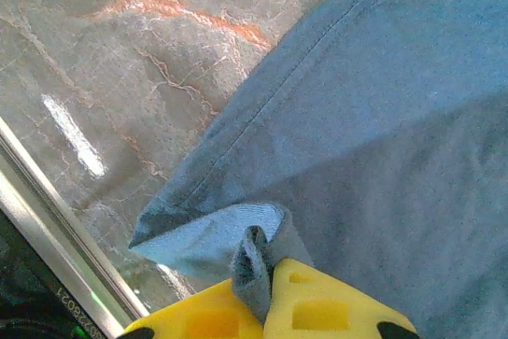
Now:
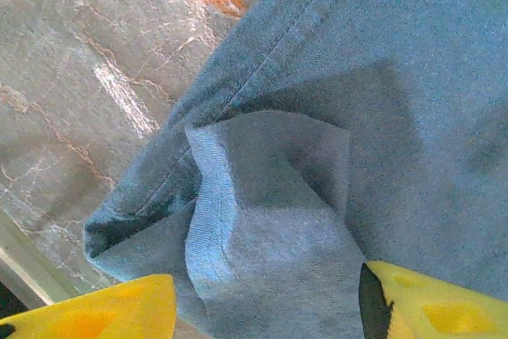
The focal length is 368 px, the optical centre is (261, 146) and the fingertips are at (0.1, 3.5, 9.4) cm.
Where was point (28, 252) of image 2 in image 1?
[69, 228]
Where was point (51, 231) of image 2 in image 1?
[96, 209]
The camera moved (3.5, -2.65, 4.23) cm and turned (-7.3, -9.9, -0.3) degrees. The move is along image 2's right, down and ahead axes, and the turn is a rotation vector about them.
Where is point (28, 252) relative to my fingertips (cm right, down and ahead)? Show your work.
In image 1: (69, 228)
Lens distortion: small
Without the rotation = (69, 228) rotated by (7.3, 9.9, 0.3) degrees = (146, 175)
Disparity in x = 146 − 28 = 118 px
Pixels from centre = 146 − 261 = -115 px
Depth = (focal length × move right − pixels from centre × move ahead) / disparity = (368 × 3.5 − (-115) × 4.23) / 118 = (1288 − (-486.45)) / 118 = 1774.45 / 118 = 15.0 cm
Right of the camera = (x − centre x) × depth / focal length = (28 − 261) × 15.0 / 368 = -9.5 cm
Down from the camera = (y − centre y) × depth / focal length = (252 − 146) × 15.0 / 368 = 4.3 cm
From the fingertips = (right, down, depth) − fingertips = (-9.5, 4.3, 15.0) − (0.1, 3.5, 9.4) = (-9.6, 0.8, 5.6) cm
Would the fingertips close on that exact spot? no
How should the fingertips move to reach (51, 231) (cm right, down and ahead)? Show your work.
In image 1: (96, 209)
Lens distortion: small
Without the rotation = (96, 209) rotated by (7.3, 9.9, 0.3) degrees = (169, 159)
Disparity in x = 169 − 51 = 118 px
Pixels from centre = 169 − 261 = -92 px
Depth = (focal length × move right − pixels from centre × move ahead) / disparity = (368 × 3.5 − (-92) × 4.23) / 118 = (1288 − (-389.16)) / 118 = 1677.16 / 118 = 14.2 cm
Right of the camera = (x − centre x) × depth / focal length = (51 − 261) × 14.2 / 368 = -8.1 cm
Down from the camera = (y − centre y) × depth / focal length = (231 − 146) × 14.2 / 368 = 3.3 cm
From the fingertips = (right, down, depth) − fingertips = (-8.1, 3.3, 14.2) − (0.1, 3.5, 9.4) = (-8.2, -0.2, 4.8) cm
Would the fingertips close on that exact spot? no
